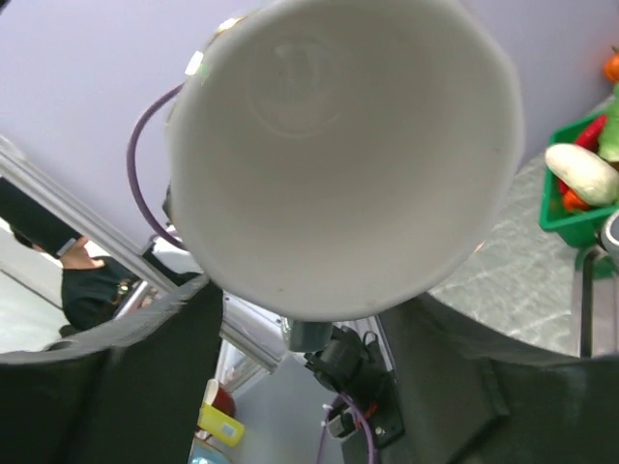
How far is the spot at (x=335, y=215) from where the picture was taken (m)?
It's roughly 0.107 m from the lens.
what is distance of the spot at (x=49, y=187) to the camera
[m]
Around 0.751 m.
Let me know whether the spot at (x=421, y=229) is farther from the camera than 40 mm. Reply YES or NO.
YES
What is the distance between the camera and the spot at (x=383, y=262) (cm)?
That's 9.7 cm.
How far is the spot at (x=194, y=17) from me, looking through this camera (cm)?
Around 67.5 cm.
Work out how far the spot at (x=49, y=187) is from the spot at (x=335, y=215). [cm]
About 84.2 cm apart.
